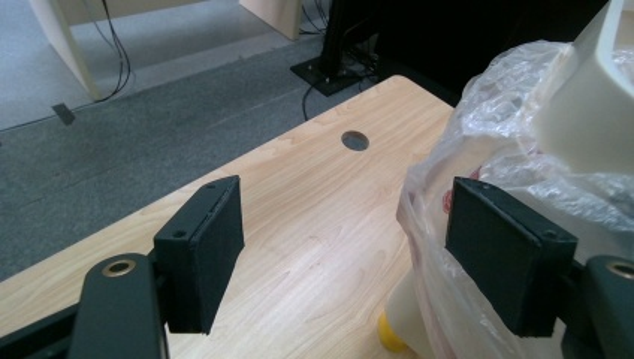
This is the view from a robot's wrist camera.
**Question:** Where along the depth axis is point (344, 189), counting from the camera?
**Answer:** 495 mm

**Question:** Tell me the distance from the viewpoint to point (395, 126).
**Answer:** 608 mm

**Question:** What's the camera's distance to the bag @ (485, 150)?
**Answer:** 143 mm

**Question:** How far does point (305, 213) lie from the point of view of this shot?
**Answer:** 457 mm

